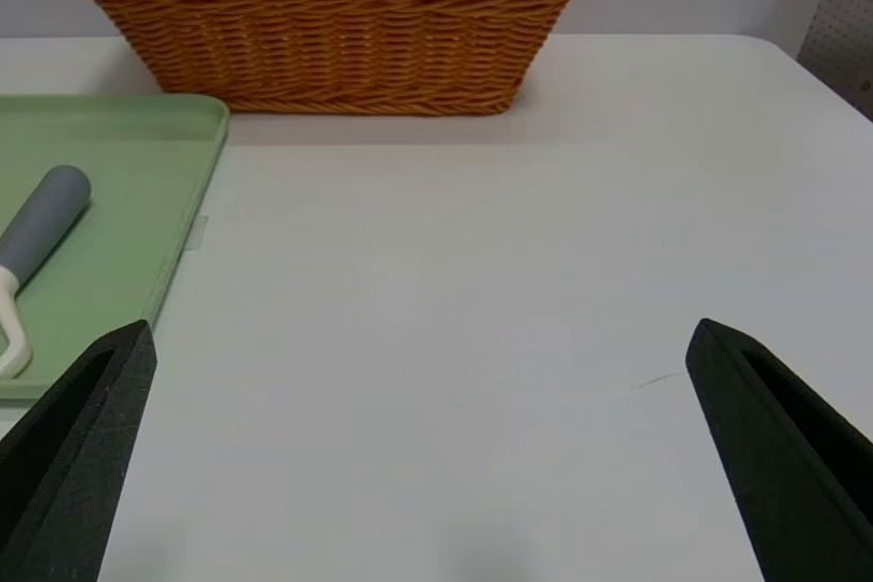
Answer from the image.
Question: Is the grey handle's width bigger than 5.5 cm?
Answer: No.

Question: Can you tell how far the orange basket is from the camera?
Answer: 40.9 cm.

